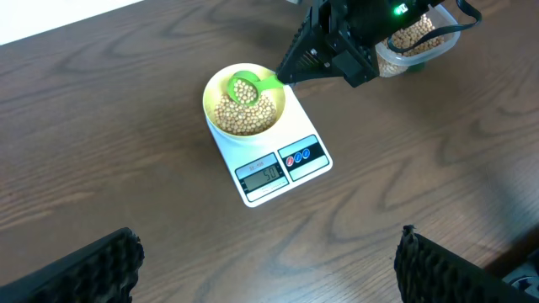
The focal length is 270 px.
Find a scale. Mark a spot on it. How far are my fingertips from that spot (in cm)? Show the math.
Where the fingertips would meet: pixel (268, 248), depth ≈ 9.5 cm
Scale: pixel (274, 161), depth ≈ 42.2 cm
Forward = object depth - fingertip depth = 42.2 - 9.5 = 32.7 cm
Right of the fingertips ≈ 0.5 cm
Down from the fingertips ≈ -1.9 cm
Distance = √(forward² + right² + down²) = √(32.7² + 0.5² + (-1.9)²) = 32.8 cm
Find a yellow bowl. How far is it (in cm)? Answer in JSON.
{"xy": [216, 87], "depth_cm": 40.6}
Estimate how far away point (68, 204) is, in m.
0.40
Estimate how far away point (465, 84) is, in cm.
51.7
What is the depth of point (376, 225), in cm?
41.5
